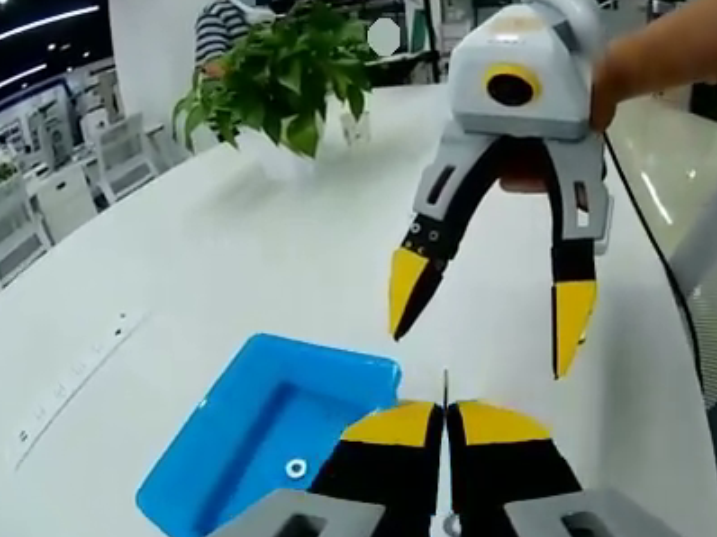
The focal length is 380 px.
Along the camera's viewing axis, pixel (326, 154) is 84.2 cm out.
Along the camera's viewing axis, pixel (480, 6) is 474.1 cm out.
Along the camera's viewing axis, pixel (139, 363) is 35.6 cm out.
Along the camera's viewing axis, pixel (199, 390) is 31.6 cm out.
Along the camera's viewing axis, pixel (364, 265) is 43.3 cm out.
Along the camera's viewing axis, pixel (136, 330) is 40.6 cm out.
